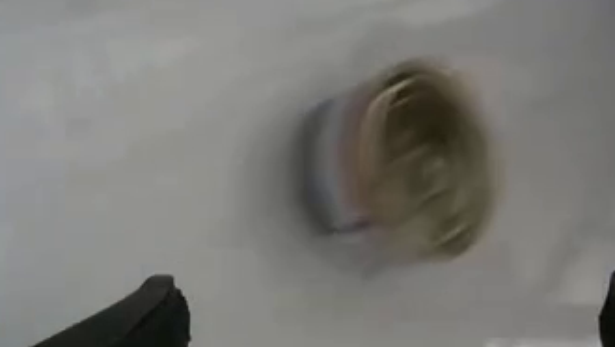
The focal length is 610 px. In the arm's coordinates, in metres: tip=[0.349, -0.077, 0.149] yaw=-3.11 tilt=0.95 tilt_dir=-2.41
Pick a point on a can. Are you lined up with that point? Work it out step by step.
Can: pixel (399, 168)
Where the gripper would land, going straight down: (61, 316)
Error right in the image ≈ 0.124 m
Error up in the image ≈ 0.066 m
Image right, in the arm's axes = (cos(yaw), sin(yaw)) = (cos(-3.11), sin(-3.11)) = (-1.000, -0.032)
Image up, in the arm's axes = (-sin(yaw), cos(yaw)) = (0.032, -1.000)
Move = error right * image right + error up * image up = 0.124 * (-1.000, -0.032) + 0.066 * (0.032, -1.000) = (-0.122, -0.070) m
Target = tip + move = (0.349, -0.077) + (-0.122, -0.070) = (0.227, -0.147) m
Distance to move = sqrt((-0.122)^2 + (-0.070)^2) = 0.141 m
Lined up (within 0.02 m)? 0.141 >= 0.02, so no
